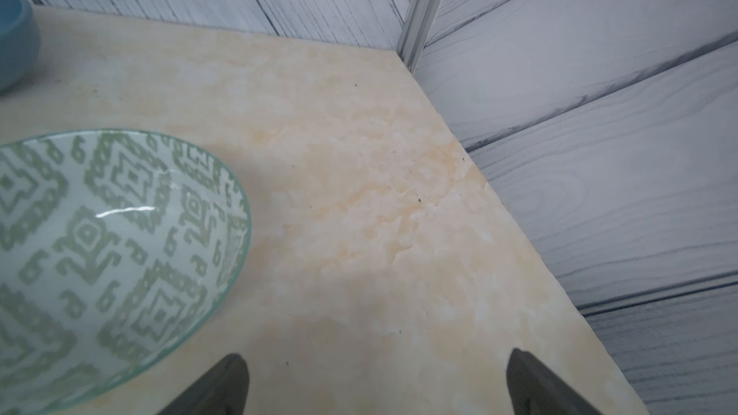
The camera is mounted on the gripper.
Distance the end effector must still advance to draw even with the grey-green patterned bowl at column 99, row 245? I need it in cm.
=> approx. 5 centimeters
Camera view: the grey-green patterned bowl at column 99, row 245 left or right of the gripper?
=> left
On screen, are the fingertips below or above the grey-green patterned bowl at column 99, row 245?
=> below
